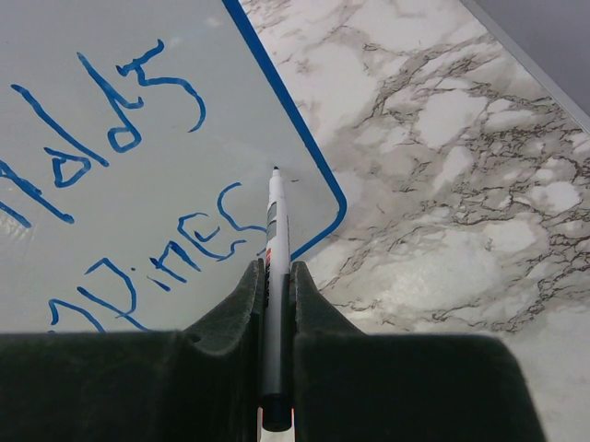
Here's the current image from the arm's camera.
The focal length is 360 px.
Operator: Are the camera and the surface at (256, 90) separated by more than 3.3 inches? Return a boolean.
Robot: True
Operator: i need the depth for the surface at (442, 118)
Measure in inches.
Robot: 11.1
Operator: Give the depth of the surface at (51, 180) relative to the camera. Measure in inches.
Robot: 6.6
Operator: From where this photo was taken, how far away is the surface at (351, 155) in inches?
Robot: 11.5
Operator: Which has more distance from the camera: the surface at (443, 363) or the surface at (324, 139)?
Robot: surface at (324, 139)
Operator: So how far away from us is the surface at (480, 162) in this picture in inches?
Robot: 10.5
